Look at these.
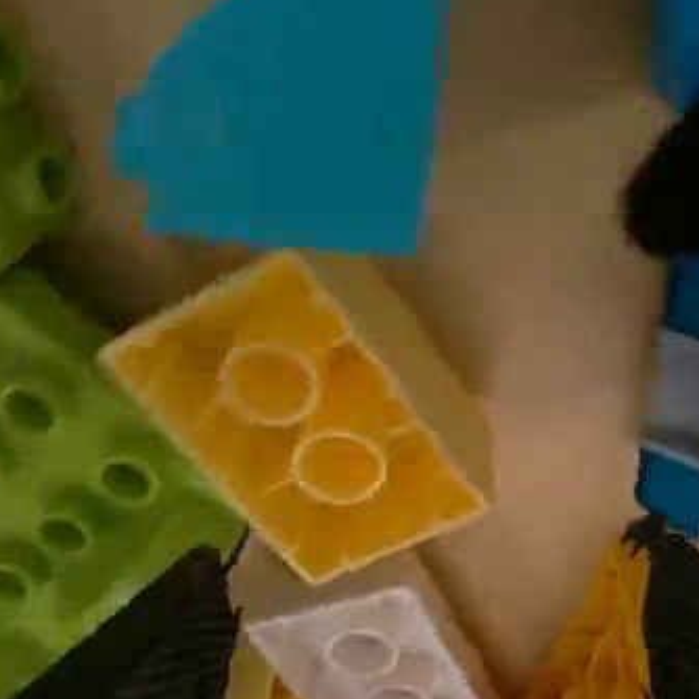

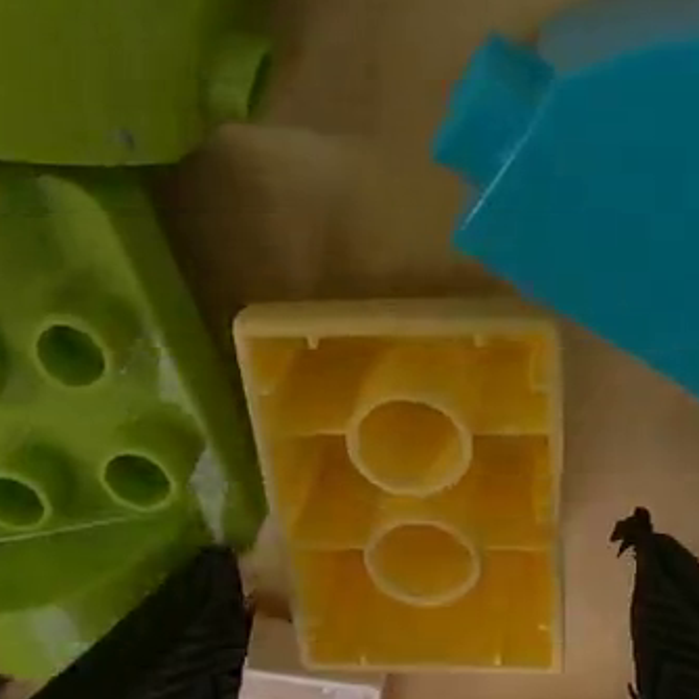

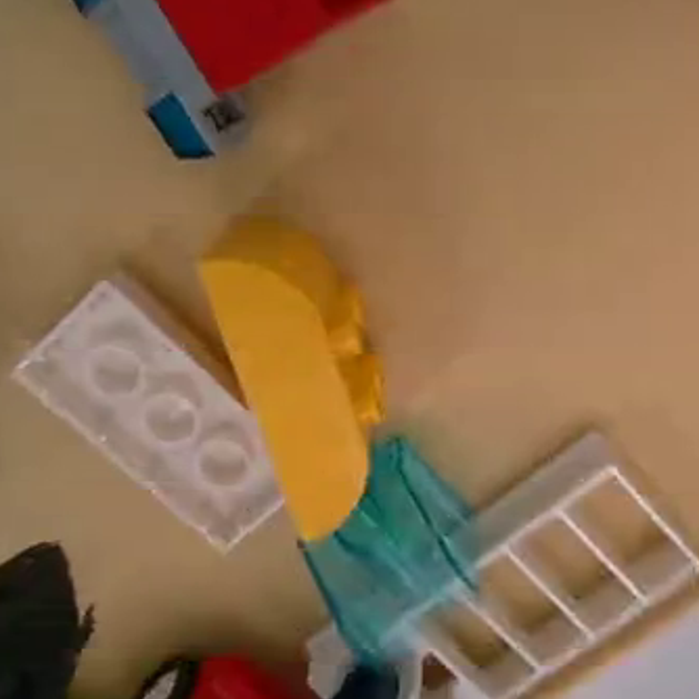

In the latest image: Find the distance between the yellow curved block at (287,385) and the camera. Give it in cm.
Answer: 16.2 centimeters
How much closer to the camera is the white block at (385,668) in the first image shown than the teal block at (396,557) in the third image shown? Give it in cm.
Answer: 3.8 centimeters
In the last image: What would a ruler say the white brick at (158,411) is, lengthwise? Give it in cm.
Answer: 6.4 centimeters
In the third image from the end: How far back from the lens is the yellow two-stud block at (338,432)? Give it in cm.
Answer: 11.2 centimeters
